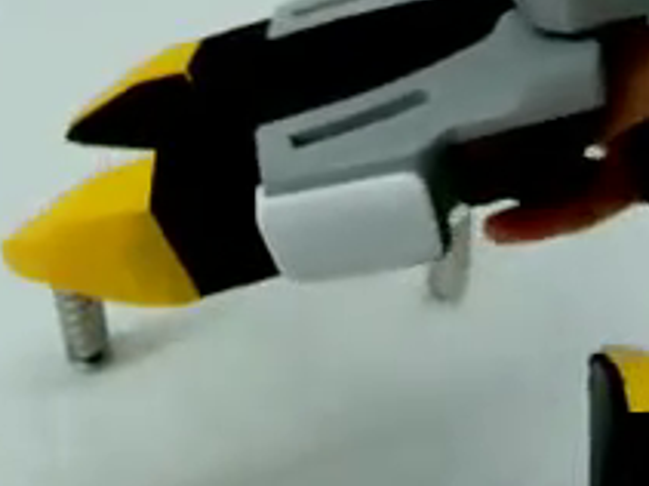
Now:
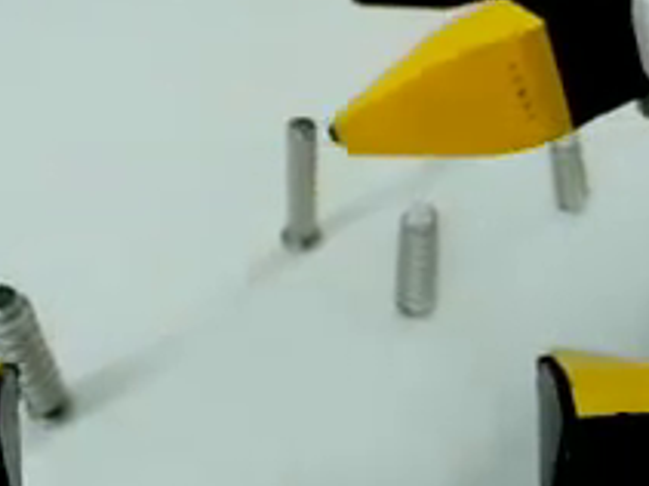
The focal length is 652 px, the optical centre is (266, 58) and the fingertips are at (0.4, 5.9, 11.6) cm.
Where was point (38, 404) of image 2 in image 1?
[80, 348]
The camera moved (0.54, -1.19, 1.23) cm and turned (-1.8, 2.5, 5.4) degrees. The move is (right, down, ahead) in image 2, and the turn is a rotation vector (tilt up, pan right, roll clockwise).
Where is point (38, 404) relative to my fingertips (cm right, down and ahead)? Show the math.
In image 1: (80, 348)
Lens distortion: too large to triangulate
Estimated depth ≈ 18.4 cm
Right of the camera ≈ -7.5 cm
Down from the camera ≈ 11.4 cm
Offset = (right, down, depth) - fingertips = (-7.5, 11.4, 18.4) - (0.4, 5.9, 11.6) = (-7.9, 5.5, 6.8) cm
Is that point where the fingertips would close? no
